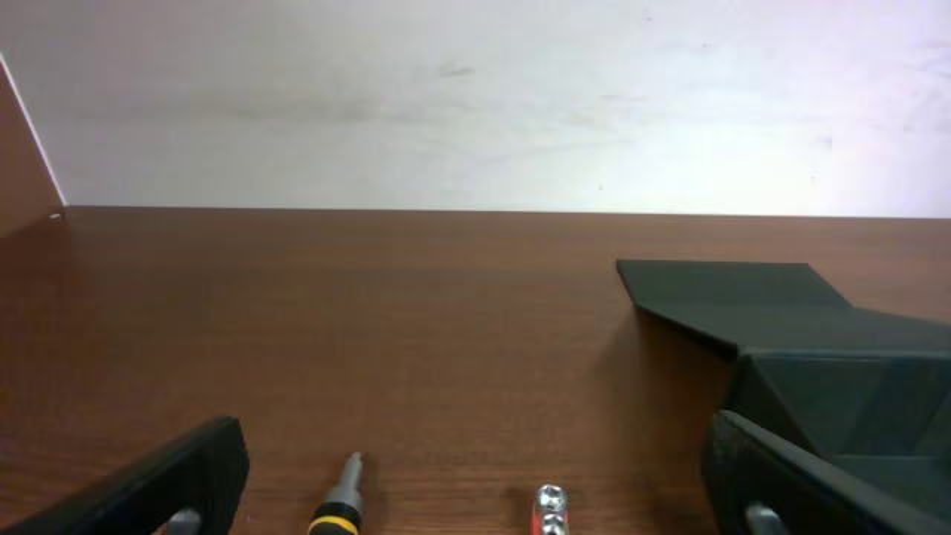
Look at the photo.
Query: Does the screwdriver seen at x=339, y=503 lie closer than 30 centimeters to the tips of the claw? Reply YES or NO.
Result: YES
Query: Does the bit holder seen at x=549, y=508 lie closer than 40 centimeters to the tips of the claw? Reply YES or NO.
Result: YES
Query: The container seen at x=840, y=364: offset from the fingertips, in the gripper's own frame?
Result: 20.0 centimeters right / 9.0 centimeters down / 14.2 centimeters forward
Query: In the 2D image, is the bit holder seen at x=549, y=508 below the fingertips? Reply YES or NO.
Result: YES
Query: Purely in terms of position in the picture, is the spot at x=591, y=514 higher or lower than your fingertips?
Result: lower
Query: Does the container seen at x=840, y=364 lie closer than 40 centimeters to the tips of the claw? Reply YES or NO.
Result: YES
